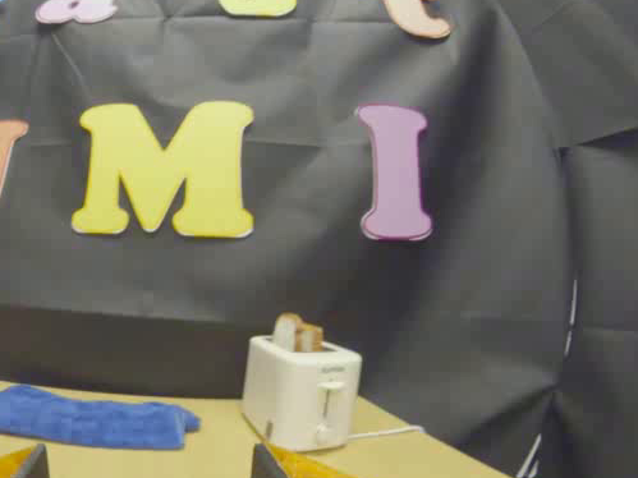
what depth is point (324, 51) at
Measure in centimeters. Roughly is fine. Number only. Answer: 88
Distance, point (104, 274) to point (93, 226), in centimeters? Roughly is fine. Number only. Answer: 11
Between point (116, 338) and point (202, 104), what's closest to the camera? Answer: point (116, 338)
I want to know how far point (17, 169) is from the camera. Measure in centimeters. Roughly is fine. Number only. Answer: 68
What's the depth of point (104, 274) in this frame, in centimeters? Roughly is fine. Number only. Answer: 69
